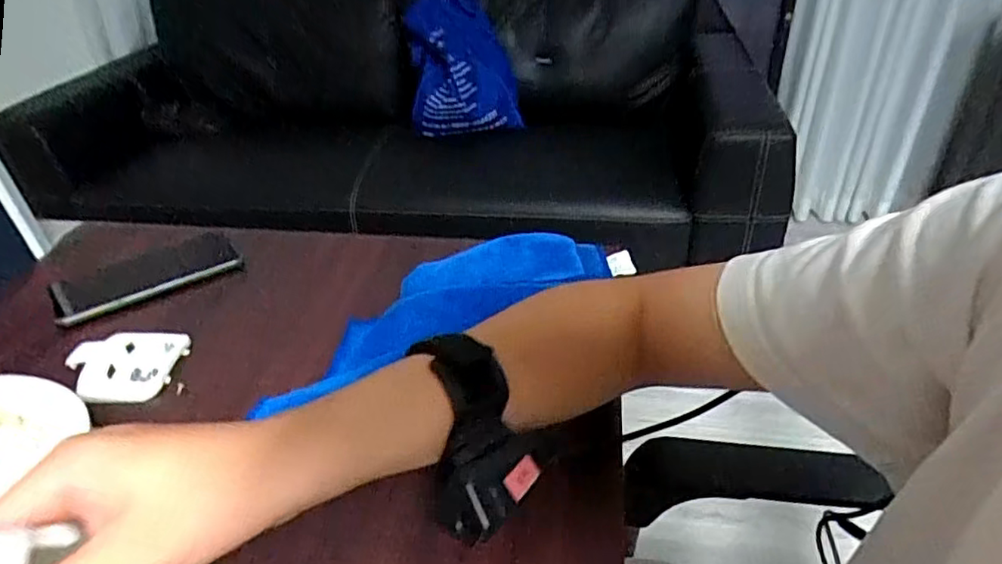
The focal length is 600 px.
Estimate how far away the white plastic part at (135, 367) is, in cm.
47.8
